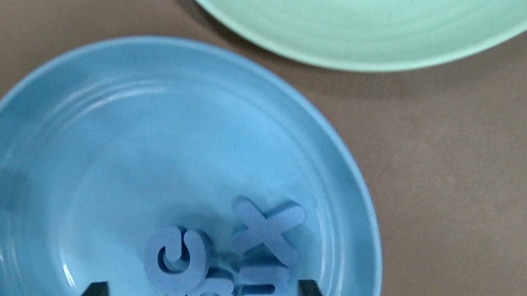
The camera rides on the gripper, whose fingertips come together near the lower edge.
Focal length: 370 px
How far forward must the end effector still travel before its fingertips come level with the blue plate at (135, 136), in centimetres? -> 2.1 centimetres
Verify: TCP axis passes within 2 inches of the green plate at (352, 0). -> No
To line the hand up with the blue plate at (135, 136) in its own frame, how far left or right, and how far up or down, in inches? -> Left by 1.3 inches, then up by 2.7 inches
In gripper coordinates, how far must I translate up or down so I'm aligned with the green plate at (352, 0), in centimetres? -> Up by 12.7 centimetres
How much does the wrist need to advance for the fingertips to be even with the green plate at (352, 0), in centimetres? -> 0.6 centimetres
